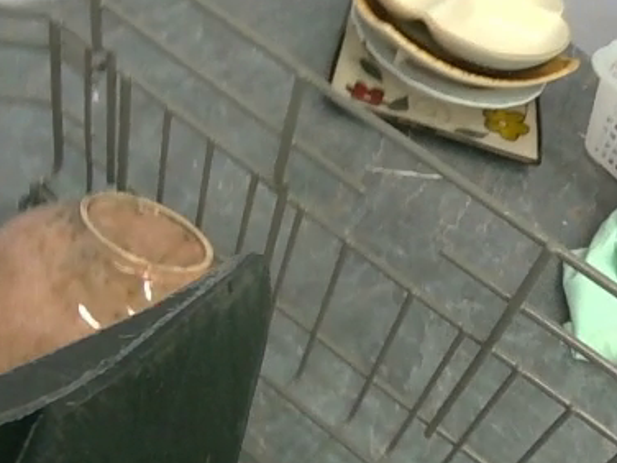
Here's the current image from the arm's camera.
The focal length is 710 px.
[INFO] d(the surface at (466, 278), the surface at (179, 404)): 0.467 m
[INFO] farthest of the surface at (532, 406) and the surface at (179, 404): The surface at (532, 406)
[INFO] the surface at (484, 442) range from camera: 0.469 m
